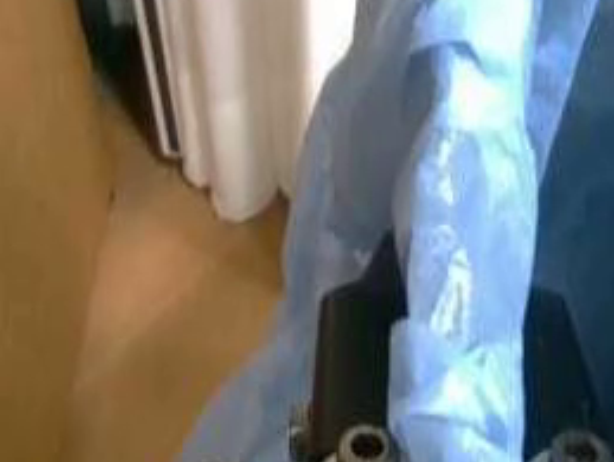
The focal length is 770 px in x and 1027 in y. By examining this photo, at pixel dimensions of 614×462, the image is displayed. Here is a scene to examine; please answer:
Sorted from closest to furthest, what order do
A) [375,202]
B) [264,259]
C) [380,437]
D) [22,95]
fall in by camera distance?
1. [380,437]
2. [375,202]
3. [22,95]
4. [264,259]

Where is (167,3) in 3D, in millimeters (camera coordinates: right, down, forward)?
(-87, -107, 497)

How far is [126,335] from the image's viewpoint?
54.9 cm

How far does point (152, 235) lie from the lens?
1.918ft

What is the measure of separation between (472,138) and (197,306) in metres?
0.47

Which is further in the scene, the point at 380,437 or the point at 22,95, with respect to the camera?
the point at 22,95

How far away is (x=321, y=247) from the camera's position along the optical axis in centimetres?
14.5

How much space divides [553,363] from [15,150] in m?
0.38

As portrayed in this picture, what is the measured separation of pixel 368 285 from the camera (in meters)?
0.12

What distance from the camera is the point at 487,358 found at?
9.5 cm

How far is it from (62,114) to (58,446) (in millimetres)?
157

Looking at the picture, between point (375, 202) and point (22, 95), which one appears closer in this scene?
point (375, 202)

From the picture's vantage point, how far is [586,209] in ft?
0.76

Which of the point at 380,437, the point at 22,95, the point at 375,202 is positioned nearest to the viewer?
the point at 380,437

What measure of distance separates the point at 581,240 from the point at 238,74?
12.18 inches

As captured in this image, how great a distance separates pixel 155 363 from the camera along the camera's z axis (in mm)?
539

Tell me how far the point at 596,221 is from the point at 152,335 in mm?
377

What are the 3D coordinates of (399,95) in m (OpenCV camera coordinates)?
(0.015, -0.016, 0.119)

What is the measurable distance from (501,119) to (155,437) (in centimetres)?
44.5

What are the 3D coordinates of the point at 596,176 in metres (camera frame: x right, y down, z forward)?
(0.086, -0.012, 0.223)

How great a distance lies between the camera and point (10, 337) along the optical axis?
42.9 cm

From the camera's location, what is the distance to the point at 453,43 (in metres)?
0.11
